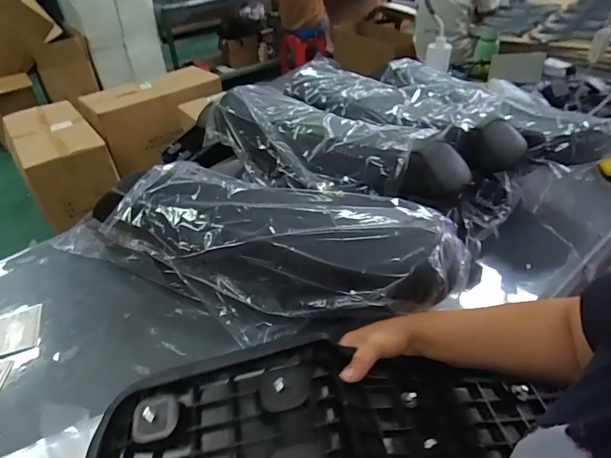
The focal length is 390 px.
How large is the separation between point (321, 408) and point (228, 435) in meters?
0.100

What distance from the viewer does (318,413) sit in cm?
40.7

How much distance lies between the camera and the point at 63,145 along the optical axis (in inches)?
69.85

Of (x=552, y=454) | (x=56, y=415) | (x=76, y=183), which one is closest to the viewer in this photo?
(x=552, y=454)

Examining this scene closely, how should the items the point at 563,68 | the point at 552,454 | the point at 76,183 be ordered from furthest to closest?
the point at 76,183 → the point at 563,68 → the point at 552,454

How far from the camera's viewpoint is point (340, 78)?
982 mm

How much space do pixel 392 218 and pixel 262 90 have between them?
0.555 meters

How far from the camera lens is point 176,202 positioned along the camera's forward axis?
0.619m

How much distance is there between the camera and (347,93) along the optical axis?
94.5cm

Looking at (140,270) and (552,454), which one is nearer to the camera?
(552,454)

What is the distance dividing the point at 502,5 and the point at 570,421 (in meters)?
2.233

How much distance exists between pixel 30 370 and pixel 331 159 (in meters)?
0.601

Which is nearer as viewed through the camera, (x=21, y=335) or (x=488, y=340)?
(x=488, y=340)

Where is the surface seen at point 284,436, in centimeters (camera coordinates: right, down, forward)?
(-2.2, 20.8, 39.6)

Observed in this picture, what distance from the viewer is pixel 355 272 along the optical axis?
514mm

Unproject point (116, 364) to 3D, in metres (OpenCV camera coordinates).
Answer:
(-0.293, 0.210, 0.589)

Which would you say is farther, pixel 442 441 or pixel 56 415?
pixel 56 415

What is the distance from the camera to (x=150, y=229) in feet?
1.928

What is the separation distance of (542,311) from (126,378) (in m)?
0.560

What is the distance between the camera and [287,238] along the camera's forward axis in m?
0.553

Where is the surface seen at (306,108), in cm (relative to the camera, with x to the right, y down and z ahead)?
(0.0, -26.5, 87.1)

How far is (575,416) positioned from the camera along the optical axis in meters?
0.251

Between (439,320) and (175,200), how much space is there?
422 millimetres
